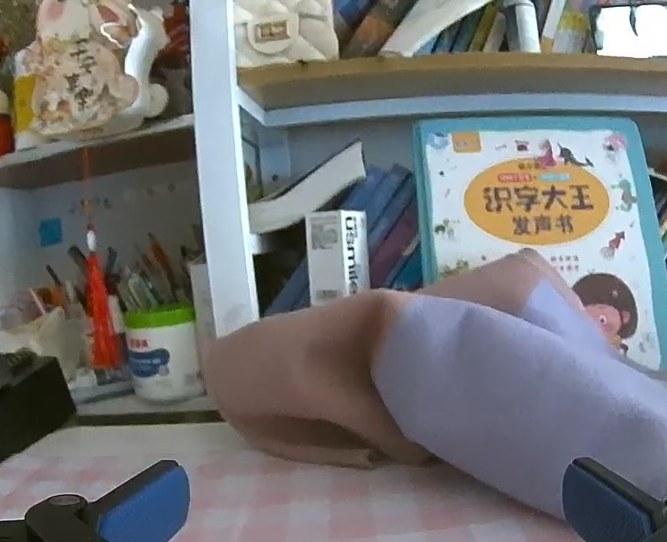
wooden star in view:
false
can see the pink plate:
false
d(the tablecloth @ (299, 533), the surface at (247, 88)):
41.4 cm
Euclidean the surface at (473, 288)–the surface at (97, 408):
43.1 cm
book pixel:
(539, 225)
